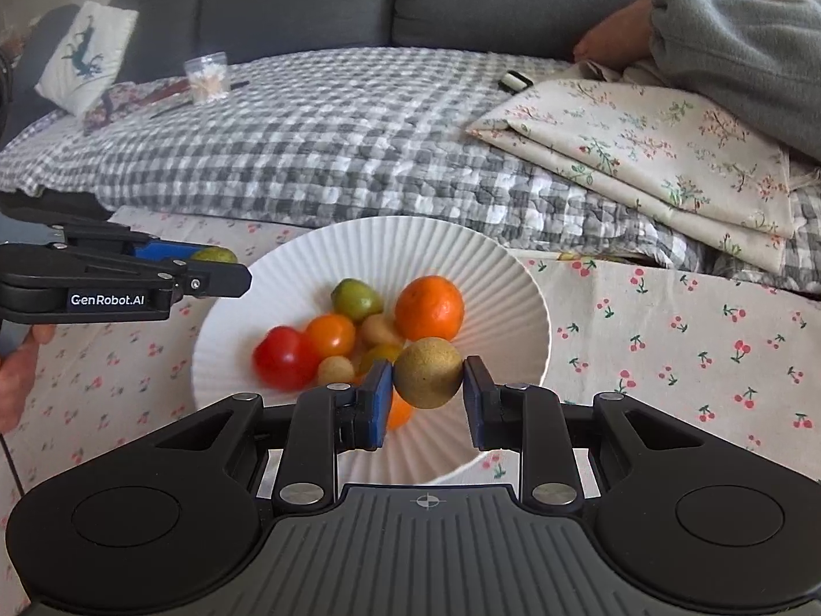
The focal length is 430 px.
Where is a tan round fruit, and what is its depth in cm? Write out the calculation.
Location: (429, 366)
Edges: (427, 338), (427, 408)
Size in the image = 408 - 338 = 70 px
True size ≈ 2.3 cm
Distance = focal length × true size / size in the image = 430 × 2.3 / 70 = 14.1 cm
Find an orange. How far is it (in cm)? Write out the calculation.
Location: (429, 306)
Edges: (395, 308), (463, 307)
Size in the image = √((463 - 395)² + (308 - 307)²) = 68 px
True size ≈ 4.1 cm
Distance = focal length × true size / size in the image = 430 × 4.1 / 68 = 25.9 cm
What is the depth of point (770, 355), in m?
0.217
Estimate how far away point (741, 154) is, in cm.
33.9
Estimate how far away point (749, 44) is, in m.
0.313
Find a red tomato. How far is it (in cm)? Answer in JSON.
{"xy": [285, 361], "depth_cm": 22.9}
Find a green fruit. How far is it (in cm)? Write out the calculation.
Location: (356, 301)
Edges: (334, 288), (376, 313)
Size in the image = √((376 - 334)² + (313 - 288)²) = 49 px
True size ≈ 3.2 cm
Distance = focal length × true size / size in the image = 430 × 3.2 / 49 = 28.1 cm
